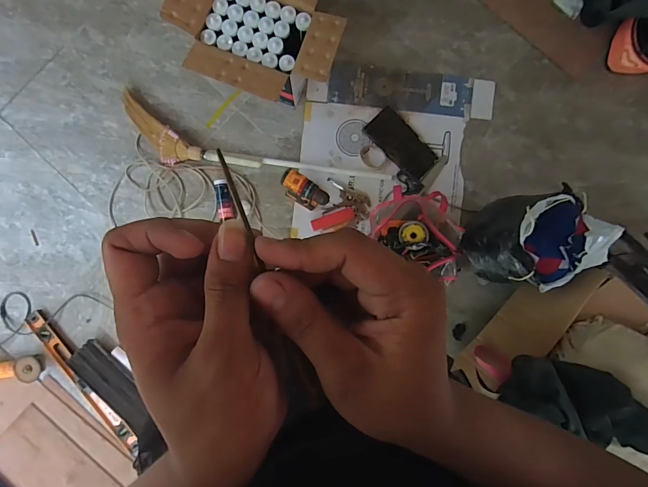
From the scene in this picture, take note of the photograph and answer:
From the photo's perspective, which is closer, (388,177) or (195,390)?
(195,390)

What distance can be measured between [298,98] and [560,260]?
3.146 feet

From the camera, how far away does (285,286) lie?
0.167 metres

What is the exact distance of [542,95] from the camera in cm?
134.5

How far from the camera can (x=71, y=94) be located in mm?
1258

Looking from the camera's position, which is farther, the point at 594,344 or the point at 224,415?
the point at 594,344

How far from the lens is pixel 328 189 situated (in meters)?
1.283

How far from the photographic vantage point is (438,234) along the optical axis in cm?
116.5

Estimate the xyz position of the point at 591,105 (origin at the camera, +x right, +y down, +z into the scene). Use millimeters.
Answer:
(988, -509, 1358)

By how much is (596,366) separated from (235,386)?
1.152 m

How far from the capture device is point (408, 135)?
127.2 centimetres

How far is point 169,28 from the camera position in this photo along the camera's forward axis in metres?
1.270

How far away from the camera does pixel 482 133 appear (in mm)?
1327

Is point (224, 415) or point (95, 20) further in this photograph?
point (95, 20)

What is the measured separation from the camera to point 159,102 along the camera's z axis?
1.277m

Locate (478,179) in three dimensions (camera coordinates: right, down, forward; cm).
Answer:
(56.1, -23.4, 133.2)

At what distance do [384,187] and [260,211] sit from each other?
1.464 ft

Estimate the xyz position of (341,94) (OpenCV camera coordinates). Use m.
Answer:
(0.062, -0.530, 1.298)

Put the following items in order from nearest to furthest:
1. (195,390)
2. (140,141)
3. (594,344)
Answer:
1. (195,390)
2. (594,344)
3. (140,141)

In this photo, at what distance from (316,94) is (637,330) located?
47.29 inches

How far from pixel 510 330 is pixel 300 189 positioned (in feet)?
2.403

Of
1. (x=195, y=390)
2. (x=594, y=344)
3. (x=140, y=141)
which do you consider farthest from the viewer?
(x=140, y=141)

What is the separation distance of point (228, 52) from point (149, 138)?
0.409 meters
